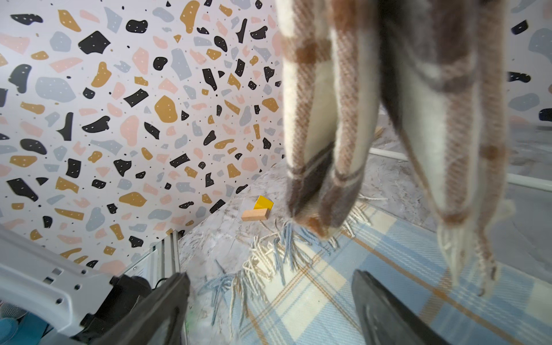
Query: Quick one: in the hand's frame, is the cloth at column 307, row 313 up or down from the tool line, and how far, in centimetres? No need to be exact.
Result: 21 down
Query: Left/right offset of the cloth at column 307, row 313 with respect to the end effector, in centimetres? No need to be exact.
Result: 5 right
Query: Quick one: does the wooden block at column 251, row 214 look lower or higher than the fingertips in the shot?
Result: higher
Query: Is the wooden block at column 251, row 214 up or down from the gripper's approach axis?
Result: down
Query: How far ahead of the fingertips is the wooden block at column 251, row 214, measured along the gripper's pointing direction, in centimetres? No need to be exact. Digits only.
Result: 34
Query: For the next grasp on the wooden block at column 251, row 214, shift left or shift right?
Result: left
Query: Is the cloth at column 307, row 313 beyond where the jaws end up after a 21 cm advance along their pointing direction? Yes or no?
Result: no
